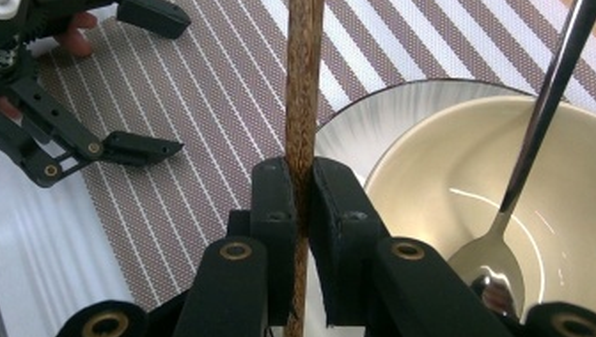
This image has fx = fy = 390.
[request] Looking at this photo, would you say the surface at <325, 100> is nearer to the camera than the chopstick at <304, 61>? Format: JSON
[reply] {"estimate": false}
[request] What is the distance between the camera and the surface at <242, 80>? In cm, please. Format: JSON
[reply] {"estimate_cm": 23.7}
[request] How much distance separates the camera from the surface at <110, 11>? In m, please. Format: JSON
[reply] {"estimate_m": 0.253}
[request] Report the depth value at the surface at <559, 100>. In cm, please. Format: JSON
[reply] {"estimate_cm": 14.3}
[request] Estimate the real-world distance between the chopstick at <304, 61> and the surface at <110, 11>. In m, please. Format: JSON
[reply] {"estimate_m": 0.227}
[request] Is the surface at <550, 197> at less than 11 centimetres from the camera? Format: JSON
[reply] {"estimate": false}
